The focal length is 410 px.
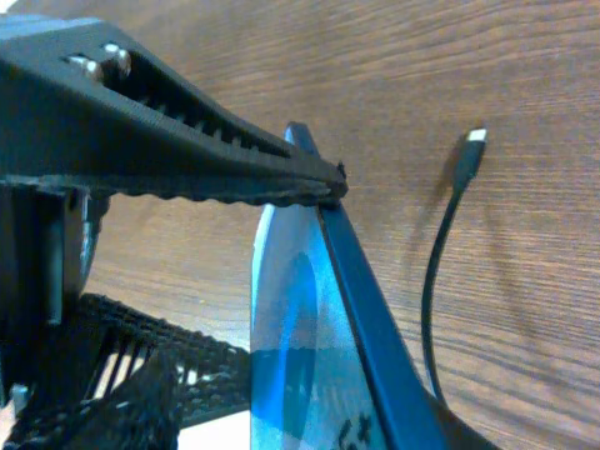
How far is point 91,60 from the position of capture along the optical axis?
80 mm

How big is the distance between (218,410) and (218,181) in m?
0.081

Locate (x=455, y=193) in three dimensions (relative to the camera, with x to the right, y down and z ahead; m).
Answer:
(0.077, -0.016, 0.207)

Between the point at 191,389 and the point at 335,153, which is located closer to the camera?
the point at 191,389

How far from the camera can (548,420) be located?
7.01 inches

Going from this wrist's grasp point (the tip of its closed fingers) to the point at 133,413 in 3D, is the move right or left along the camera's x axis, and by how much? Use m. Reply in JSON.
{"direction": "left", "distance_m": 0.021}

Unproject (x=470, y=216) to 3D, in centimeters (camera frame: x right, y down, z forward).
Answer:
(8.3, -0.4, 20.3)

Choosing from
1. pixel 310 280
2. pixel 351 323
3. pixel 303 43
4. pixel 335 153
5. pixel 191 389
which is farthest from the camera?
pixel 303 43

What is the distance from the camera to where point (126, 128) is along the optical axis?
0.072 metres

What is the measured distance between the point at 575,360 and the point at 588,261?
0.136 feet

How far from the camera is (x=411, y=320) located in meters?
0.216

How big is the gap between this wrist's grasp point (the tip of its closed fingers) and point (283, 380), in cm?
2.1

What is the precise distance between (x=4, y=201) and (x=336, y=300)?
0.250ft

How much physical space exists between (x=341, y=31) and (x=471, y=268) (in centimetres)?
16.4

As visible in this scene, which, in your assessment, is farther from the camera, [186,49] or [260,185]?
[186,49]

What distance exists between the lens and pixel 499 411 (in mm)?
189

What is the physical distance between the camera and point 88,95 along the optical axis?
0.220 feet

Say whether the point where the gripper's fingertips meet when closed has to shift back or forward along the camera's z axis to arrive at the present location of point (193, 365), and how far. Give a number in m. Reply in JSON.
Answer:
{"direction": "forward", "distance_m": 0.046}

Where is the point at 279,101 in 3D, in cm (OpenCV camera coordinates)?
(-1.5, -8.7, 28.5)

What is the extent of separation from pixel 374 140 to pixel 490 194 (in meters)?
0.071

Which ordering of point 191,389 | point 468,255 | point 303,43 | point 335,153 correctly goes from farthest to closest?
point 303,43
point 335,153
point 468,255
point 191,389

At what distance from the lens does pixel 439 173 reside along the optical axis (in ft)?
0.703

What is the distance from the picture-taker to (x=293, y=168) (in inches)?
3.78

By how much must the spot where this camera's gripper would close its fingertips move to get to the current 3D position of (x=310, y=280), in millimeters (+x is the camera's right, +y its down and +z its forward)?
(9, -21, 5)

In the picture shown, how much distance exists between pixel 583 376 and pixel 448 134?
123 millimetres

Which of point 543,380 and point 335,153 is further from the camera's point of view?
point 335,153

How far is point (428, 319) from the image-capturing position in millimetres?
211
